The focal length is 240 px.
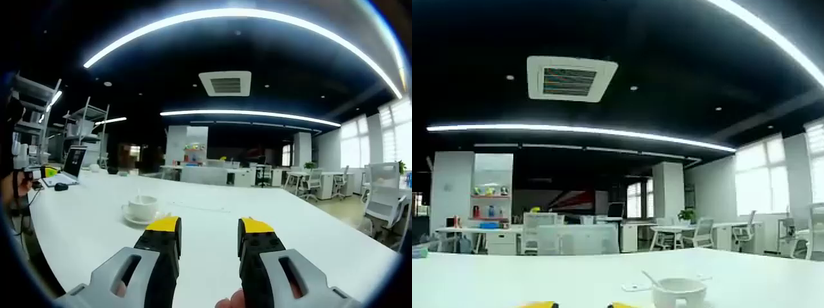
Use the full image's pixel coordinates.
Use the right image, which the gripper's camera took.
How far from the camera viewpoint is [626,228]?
19.029ft

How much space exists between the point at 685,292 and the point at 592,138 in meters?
4.908

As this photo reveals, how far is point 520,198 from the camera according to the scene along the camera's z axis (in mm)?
5096

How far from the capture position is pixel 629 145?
5583 mm

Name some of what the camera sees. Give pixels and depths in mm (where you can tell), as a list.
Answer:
- spoon handle [650,277]
- white table [467,299]: 377 mm
- white cup [680,297]: 326 mm

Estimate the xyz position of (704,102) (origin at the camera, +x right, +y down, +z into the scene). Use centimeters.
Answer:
(136.1, -83.3, 357.1)

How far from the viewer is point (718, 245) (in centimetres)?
390.9

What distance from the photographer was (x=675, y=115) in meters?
4.033

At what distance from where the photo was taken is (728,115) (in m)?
3.966

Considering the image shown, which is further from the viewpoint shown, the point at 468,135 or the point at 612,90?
the point at 468,135

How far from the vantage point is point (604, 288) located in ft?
1.868

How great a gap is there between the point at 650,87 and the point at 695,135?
220.0 centimetres

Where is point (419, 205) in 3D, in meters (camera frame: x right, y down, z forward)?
(-4.477, 1.016, 3.987)

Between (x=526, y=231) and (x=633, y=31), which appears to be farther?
(x=526, y=231)

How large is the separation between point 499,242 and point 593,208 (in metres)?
3.102

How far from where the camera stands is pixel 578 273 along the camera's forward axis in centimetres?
72.7

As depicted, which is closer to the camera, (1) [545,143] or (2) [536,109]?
(2) [536,109]

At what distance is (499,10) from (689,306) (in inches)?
91.49
